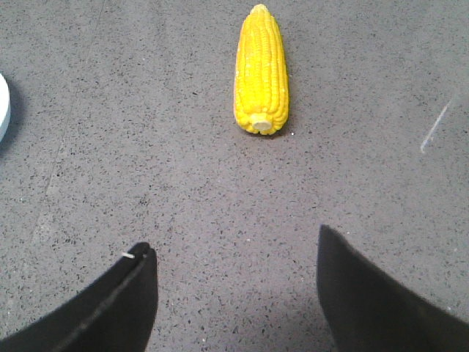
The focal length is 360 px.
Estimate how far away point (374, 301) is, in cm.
7.8
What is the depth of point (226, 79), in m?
0.391
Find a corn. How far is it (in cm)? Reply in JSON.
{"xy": [261, 78], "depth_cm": 32.8}
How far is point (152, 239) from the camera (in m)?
0.288
